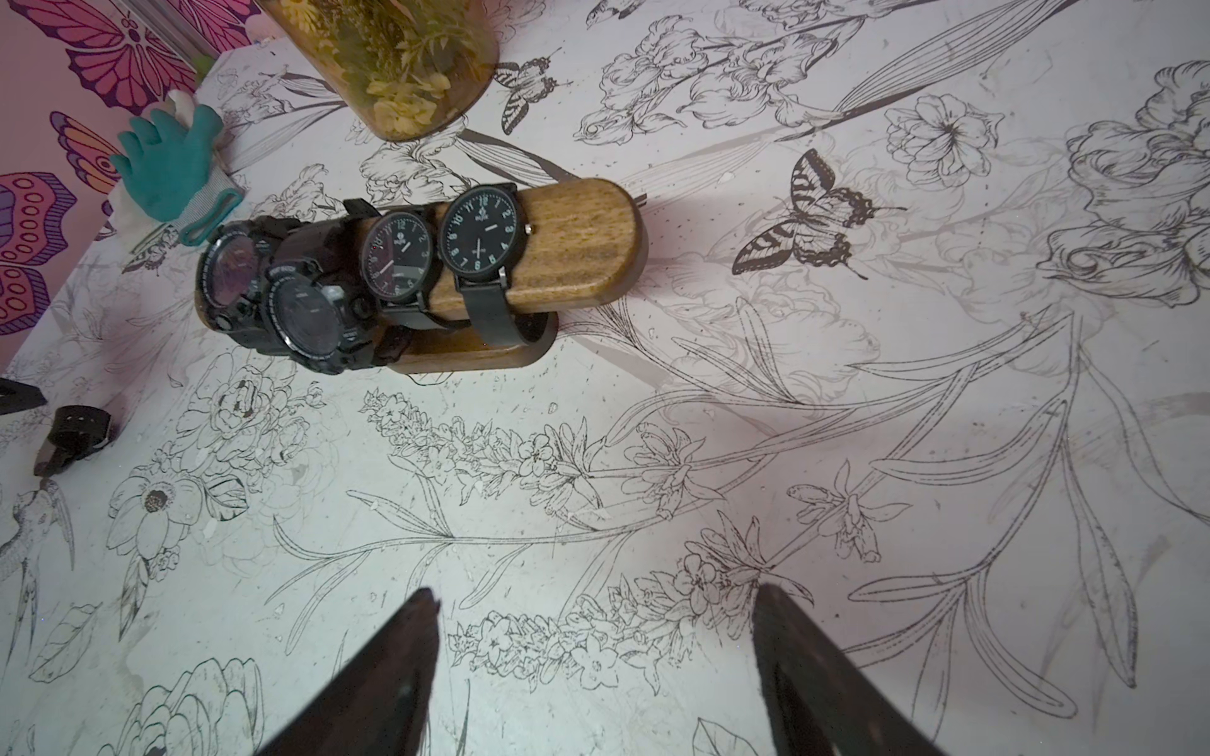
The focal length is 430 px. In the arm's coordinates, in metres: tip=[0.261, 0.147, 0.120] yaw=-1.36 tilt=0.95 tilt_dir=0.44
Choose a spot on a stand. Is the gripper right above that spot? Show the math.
Stand: at (576, 242)
Where the gripper would land: (671, 603)
Error right in the image ≈ -0.018 m
Error up in the image ≈ 0.128 m
Image right, in the arm's axes = (cos(yaw), sin(yaw)) = (cos(-1.36), sin(-1.36)) = (0.209, -0.978)
Image up, in the arm's axes = (-sin(yaw), cos(yaw)) = (0.978, 0.209)
Move = error right · image right + error up · image up = -0.018 · (0.209, -0.978) + 0.128 · (0.978, 0.209) = (0.121, 0.044) m
Target = tip + move = (0.261, 0.147) + (0.121, 0.044) = (0.382, 0.191) m
Length of the move = √(0.121² + 0.044²) = 0.129 m
Lined up (within 0.02 m)? 0.129 ≥ 0.02, so no
